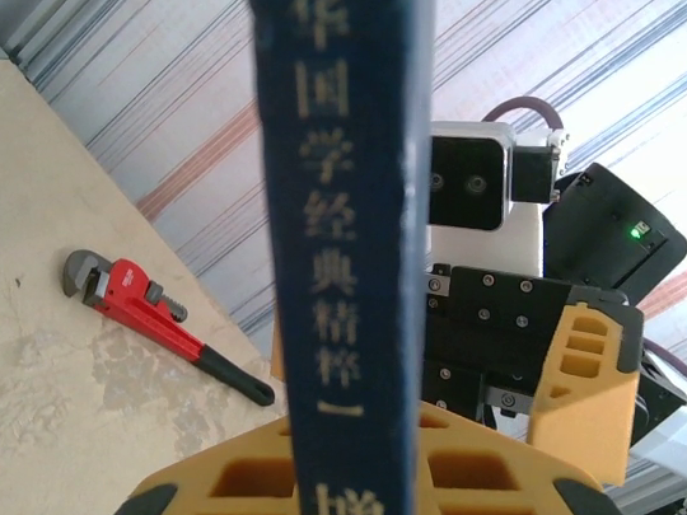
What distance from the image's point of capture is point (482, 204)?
214mm

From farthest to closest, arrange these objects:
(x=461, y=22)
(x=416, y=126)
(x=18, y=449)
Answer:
1. (x=461, y=22)
2. (x=18, y=449)
3. (x=416, y=126)

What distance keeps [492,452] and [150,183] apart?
2.307ft

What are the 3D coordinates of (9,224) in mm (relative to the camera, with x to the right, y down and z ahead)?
(-310, -31, 463)

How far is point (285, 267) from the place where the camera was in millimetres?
45

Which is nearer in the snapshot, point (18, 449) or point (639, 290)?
point (639, 290)

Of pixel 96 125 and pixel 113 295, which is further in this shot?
pixel 96 125

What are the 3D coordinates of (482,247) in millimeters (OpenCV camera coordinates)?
(73, -5, 259)

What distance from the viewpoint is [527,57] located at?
0.585 metres

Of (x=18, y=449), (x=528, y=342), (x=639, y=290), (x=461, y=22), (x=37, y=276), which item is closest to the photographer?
(x=528, y=342)

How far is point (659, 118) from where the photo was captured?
0.585 meters

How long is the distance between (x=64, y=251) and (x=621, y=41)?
2.166 feet

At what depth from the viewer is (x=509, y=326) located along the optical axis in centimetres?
21.3

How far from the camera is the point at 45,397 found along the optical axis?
15.59 inches

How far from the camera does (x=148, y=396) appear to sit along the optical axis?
0.481 meters

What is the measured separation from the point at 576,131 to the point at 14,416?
0.642 meters

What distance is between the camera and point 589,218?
259mm

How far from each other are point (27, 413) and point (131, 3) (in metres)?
0.504

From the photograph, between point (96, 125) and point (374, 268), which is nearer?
point (374, 268)

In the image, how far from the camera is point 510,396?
0.219m

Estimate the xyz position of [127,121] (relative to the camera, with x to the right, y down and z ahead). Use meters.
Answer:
(-0.294, -0.186, 0.674)

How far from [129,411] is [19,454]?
0.336 ft

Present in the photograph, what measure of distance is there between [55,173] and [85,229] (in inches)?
2.98
